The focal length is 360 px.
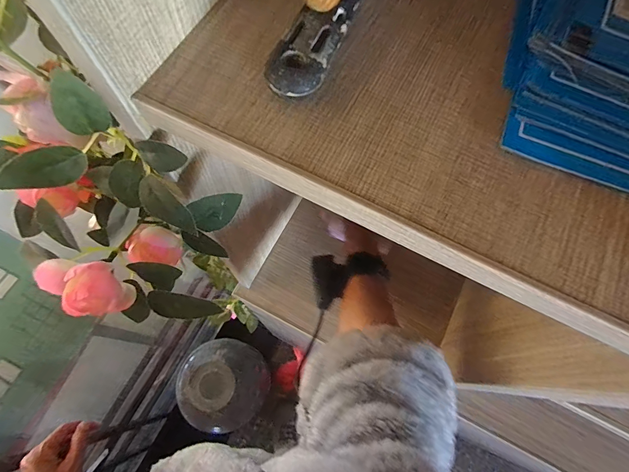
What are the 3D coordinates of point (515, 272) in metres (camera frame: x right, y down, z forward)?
(0.083, 0.015, 0.148)

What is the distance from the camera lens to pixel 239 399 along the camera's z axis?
1.102 m

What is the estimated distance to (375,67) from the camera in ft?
0.613

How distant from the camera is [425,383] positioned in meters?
0.304

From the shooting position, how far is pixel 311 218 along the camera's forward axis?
60.2 cm

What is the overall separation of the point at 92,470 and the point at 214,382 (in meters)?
0.335

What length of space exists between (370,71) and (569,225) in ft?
0.391

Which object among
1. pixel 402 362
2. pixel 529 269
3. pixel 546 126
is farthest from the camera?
pixel 402 362

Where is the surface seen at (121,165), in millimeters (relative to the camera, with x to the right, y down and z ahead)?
(-119, -43, 220)

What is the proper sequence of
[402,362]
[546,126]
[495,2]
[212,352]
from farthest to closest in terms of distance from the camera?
[212,352] > [402,362] > [495,2] > [546,126]

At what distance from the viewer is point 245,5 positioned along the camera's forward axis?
0.200m

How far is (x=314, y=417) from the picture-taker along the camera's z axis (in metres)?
0.300

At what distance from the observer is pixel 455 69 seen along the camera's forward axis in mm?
187

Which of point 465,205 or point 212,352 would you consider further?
point 212,352

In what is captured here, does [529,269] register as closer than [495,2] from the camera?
Yes

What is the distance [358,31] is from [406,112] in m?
0.058

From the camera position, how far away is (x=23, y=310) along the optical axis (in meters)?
0.758

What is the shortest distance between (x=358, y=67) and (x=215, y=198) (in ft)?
0.393

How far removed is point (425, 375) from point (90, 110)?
307 mm

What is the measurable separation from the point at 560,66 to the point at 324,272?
14.21 inches

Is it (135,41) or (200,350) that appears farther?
(200,350)

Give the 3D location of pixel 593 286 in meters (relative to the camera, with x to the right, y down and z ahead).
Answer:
(0.114, 0.021, 0.146)

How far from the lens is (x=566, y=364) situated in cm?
25.4
